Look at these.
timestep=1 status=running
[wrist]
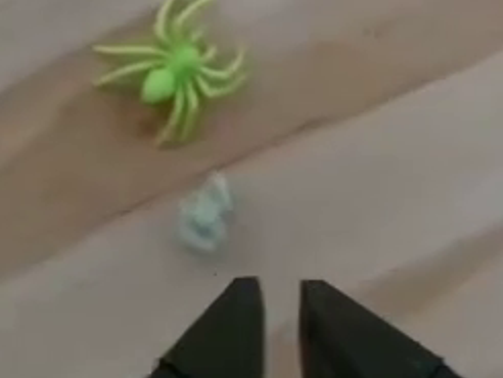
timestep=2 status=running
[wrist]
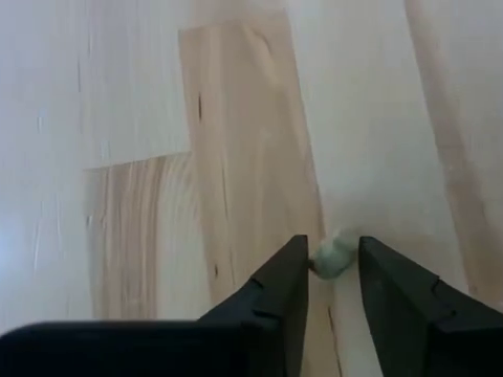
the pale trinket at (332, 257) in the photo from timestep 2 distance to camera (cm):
12
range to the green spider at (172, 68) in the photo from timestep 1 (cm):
15
